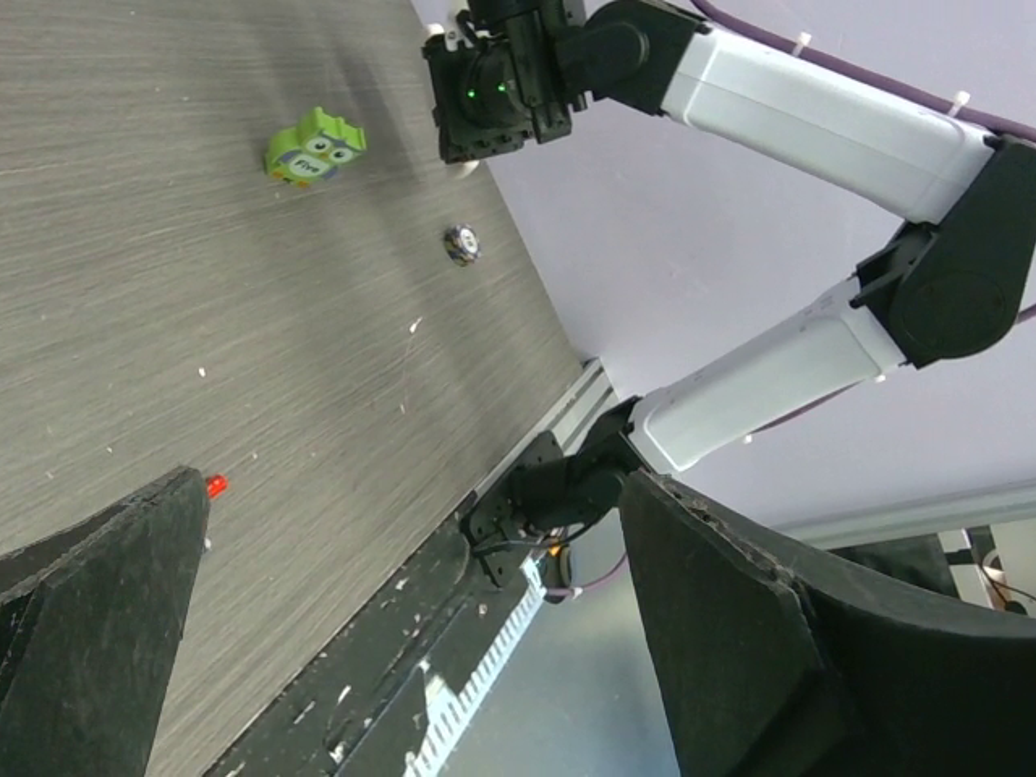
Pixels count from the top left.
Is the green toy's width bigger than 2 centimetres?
yep
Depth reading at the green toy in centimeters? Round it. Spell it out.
fifty-one centimetres
